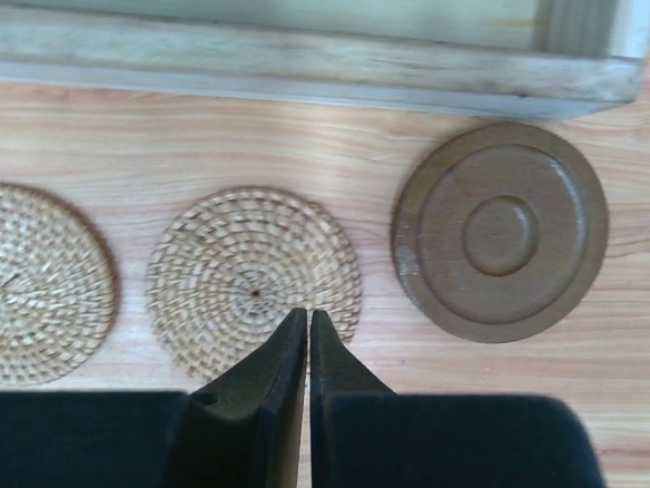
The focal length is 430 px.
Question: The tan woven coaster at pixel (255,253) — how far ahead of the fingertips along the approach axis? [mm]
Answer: Roughly 58mm ahead of the tips.

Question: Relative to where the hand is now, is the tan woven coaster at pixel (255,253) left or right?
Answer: Going by the photo, left.

